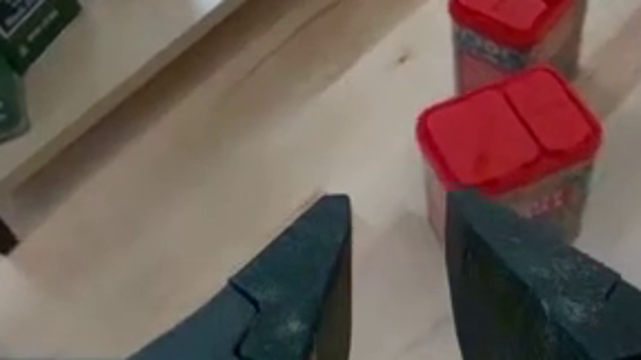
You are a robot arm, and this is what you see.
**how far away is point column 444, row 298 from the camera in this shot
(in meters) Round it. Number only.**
0.34

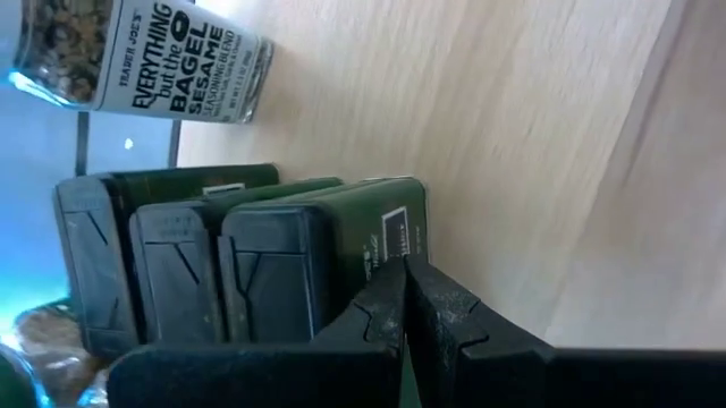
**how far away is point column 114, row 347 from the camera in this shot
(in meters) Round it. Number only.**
0.12

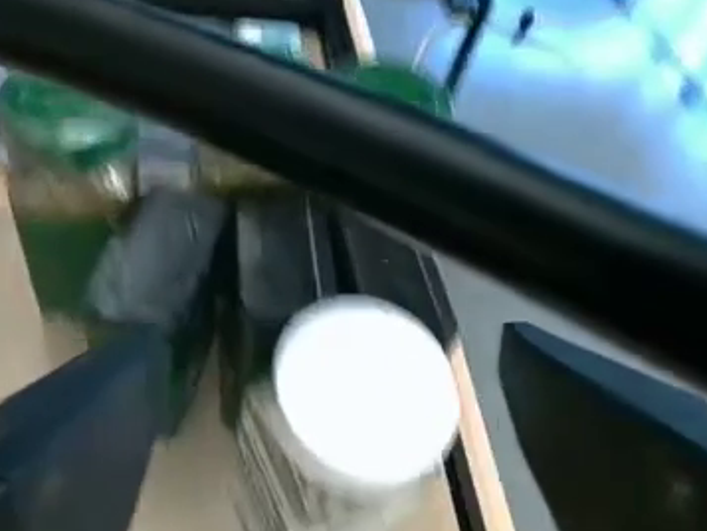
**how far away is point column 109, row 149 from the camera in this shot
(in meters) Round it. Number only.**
0.19

